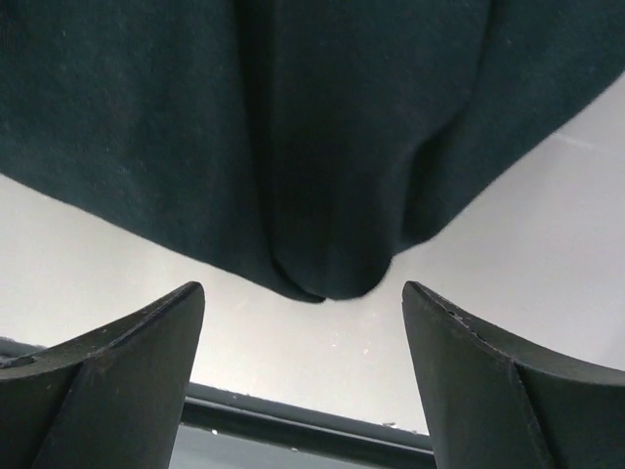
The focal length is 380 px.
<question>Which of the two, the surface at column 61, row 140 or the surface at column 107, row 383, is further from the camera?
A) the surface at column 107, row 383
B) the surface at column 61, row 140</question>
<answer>B) the surface at column 61, row 140</answer>
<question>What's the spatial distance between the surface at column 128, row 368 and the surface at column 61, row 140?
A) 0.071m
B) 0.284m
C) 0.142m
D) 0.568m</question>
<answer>A) 0.071m</answer>
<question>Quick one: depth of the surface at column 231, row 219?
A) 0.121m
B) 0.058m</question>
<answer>A) 0.121m</answer>
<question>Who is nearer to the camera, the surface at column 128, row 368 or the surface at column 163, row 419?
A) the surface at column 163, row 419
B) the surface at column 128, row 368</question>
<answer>B) the surface at column 128, row 368</answer>
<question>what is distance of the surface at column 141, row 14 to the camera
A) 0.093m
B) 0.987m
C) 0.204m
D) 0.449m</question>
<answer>A) 0.093m</answer>
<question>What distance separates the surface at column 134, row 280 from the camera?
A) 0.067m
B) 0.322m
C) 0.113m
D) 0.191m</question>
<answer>D) 0.191m</answer>
